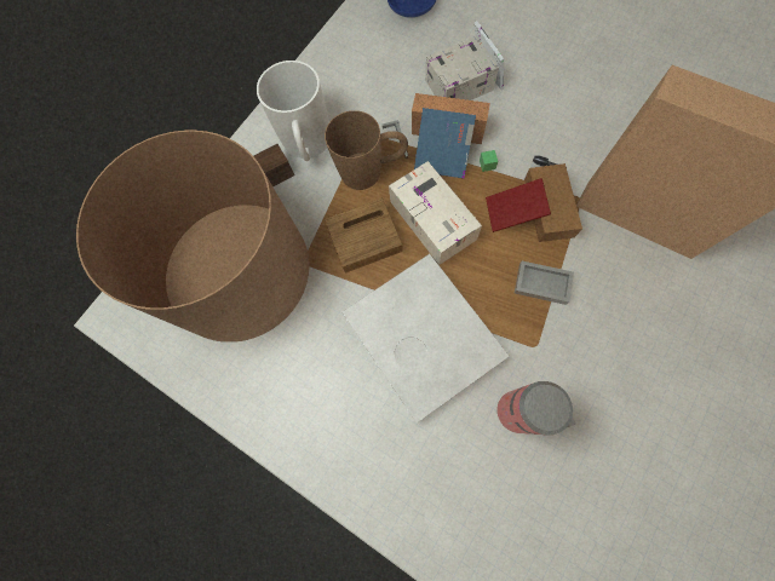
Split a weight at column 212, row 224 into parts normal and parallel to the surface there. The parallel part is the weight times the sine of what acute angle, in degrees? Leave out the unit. 0
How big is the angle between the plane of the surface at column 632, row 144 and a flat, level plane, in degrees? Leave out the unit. 90
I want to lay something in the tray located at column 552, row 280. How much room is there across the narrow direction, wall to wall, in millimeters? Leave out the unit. 34
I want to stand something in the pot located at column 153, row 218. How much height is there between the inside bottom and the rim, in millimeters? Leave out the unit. 176
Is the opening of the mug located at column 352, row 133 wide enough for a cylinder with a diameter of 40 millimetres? yes
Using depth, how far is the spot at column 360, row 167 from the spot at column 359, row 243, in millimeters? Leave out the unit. 106
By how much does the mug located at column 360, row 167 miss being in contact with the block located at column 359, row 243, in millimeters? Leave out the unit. 35
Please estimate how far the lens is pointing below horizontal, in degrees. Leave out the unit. 72
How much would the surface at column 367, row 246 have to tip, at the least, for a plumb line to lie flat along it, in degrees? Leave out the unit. 90
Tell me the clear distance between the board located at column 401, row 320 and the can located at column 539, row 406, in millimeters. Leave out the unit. 35
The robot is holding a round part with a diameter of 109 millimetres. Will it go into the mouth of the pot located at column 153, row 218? yes
